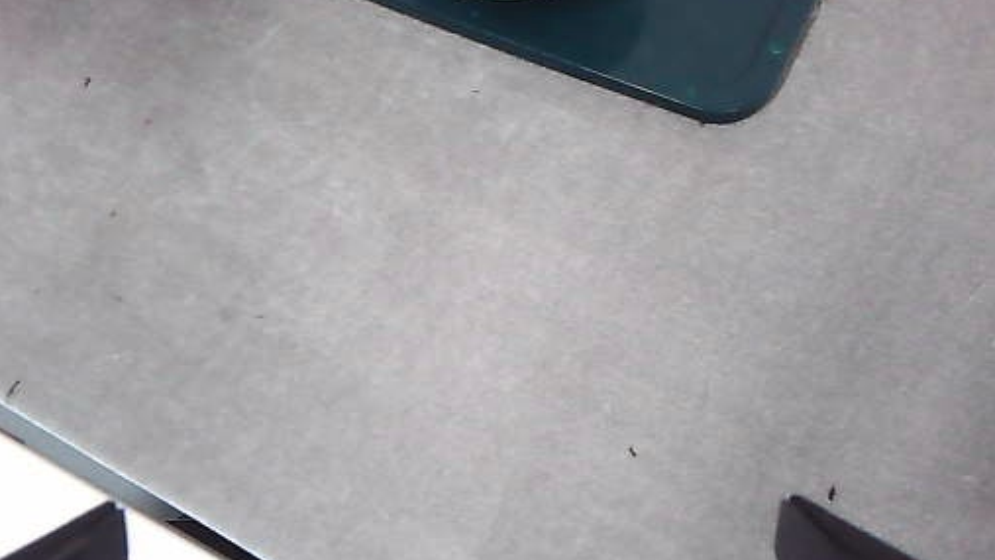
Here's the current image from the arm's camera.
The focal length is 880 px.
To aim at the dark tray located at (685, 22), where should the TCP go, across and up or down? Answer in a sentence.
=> Move 10.6 cm to the right and 5.0 cm up to align with the dark tray.
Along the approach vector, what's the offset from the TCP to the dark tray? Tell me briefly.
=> 31.9 cm.
